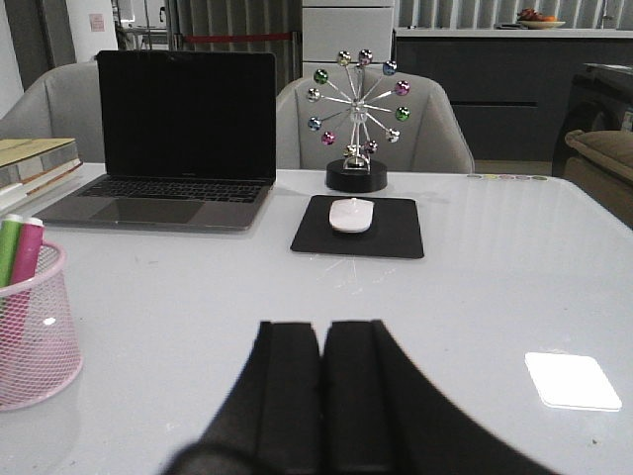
How far away does the spot at (322, 151) sit from the point where this was shot? Report lengths in cm. Number only.
104.8
Is the spot at (469, 271) located more distant from the camera compared to the spot at (228, 361)? True or false?
true
I want the one farther from the camera, the spot at (200, 347) or the spot at (586, 291).
spot at (586, 291)
Judging by depth only, is the spot at (422, 199) nearer to the viewer than the spot at (385, 450)? True or false?
false
Give an estimate of the distance between the spot at (200, 347) and the spot at (422, 199). Report lengths in cm. Number only.
45.6
